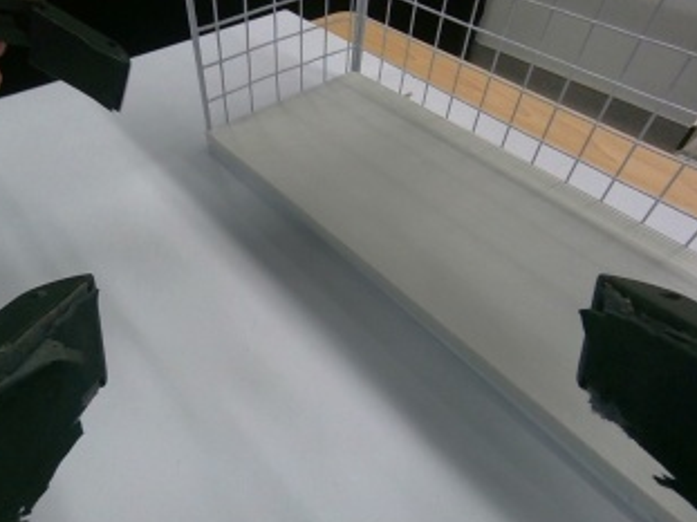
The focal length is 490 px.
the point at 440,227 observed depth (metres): 0.30
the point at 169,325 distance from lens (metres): 0.26
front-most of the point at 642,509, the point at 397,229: point at 642,509
